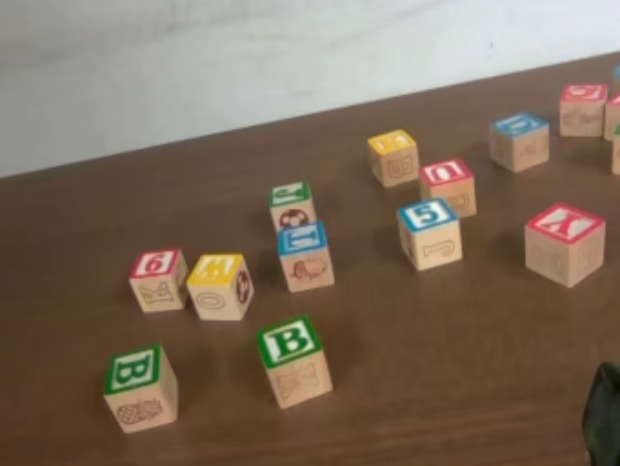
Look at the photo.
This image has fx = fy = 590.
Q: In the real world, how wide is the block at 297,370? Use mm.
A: 29 mm
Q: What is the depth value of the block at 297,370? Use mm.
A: 297 mm
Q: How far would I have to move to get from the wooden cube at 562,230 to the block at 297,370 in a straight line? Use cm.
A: 16.6 cm
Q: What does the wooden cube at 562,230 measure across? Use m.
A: 0.045 m
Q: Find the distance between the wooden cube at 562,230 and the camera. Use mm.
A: 325 mm
